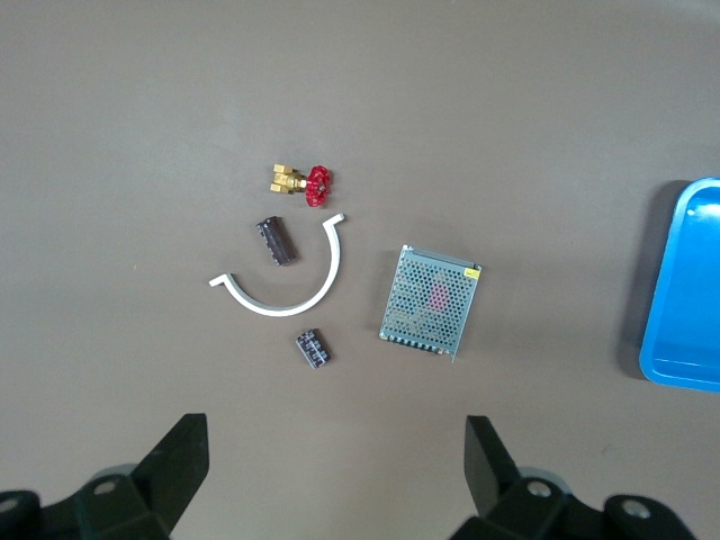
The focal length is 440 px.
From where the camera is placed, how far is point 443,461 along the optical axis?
0.62 meters

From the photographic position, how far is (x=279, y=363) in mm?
613

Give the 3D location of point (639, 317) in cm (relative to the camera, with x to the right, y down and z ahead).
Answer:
(36.7, 5.7, 57.5)

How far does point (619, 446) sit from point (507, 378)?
187mm

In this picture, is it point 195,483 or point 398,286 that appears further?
point 398,286

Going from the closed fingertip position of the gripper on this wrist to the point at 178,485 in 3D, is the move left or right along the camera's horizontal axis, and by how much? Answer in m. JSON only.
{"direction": "left", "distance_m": 0.045}

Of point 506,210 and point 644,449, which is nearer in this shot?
point 506,210

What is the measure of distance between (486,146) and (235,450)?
550mm

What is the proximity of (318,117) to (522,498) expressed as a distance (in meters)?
0.53

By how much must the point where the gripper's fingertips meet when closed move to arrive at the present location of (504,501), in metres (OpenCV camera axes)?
(0.044, -0.009, -0.062)

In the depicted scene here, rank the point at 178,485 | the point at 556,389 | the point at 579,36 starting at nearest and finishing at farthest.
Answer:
the point at 178,485, the point at 579,36, the point at 556,389

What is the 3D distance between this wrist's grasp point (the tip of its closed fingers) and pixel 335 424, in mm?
483

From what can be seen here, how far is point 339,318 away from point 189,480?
1.516 ft

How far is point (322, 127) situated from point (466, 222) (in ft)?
0.73

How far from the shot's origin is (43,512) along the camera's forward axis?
0.345 feet

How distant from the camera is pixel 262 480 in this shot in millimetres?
642

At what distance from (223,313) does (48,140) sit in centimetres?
32.7

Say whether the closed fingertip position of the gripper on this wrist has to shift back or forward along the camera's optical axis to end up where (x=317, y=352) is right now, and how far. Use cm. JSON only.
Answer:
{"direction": "forward", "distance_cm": 42.0}

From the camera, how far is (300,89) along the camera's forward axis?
55.3cm

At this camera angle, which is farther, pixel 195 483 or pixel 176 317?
pixel 176 317

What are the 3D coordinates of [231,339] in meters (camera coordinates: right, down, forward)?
(-0.186, 0.090, 0.611)

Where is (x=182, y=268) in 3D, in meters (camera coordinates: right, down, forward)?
(-0.249, -0.009, 0.599)

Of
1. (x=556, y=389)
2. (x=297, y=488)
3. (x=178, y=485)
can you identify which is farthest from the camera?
(x=297, y=488)

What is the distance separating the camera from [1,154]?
0.59 metres

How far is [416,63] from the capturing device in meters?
0.54

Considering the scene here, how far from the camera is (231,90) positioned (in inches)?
21.96

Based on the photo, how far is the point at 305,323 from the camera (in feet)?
1.97
